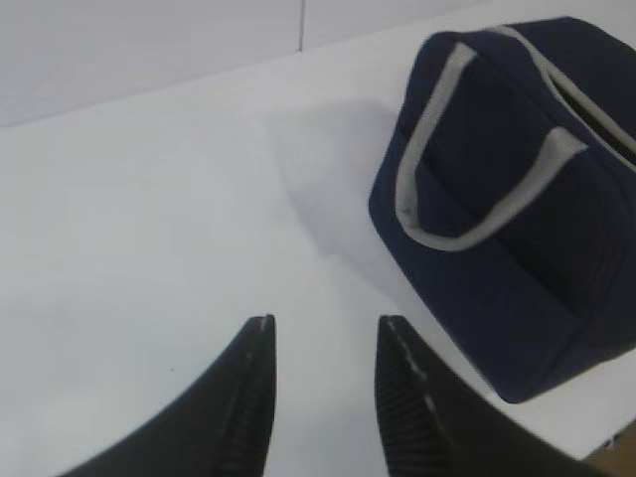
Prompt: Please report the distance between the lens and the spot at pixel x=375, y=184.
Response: About 48.7 cm.

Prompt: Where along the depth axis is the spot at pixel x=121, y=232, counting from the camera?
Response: Somewhere near 48.5 cm.

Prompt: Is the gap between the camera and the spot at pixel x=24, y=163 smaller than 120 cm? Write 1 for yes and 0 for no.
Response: 1

